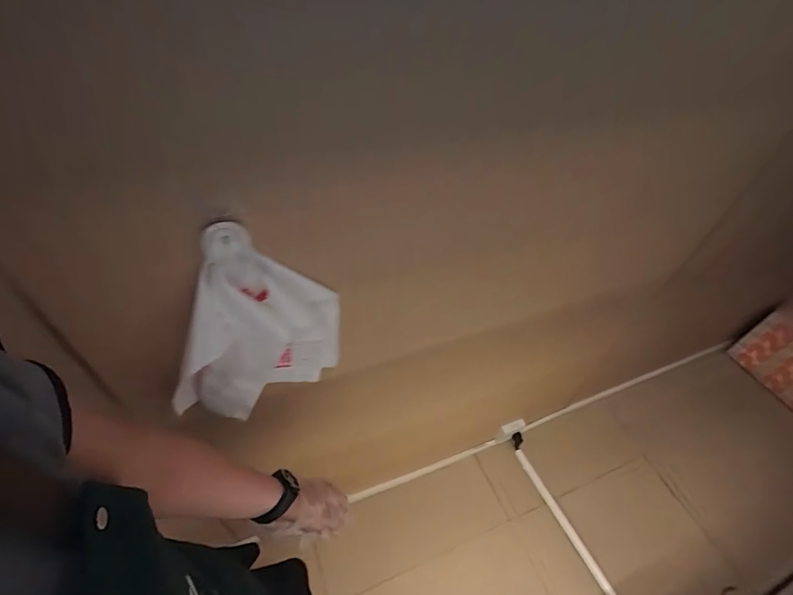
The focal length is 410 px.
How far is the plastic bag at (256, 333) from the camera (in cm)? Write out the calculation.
Endpoints: (240, 223), (241, 420)
Real size ~ 26.3 cm
Apparent size = sqrt((241 - 240)**2 + (420 - 223)**2) = 197 px
Distance = focal length * real size / apparent size = 410 * 26.3 / 197 = 54.7 cm
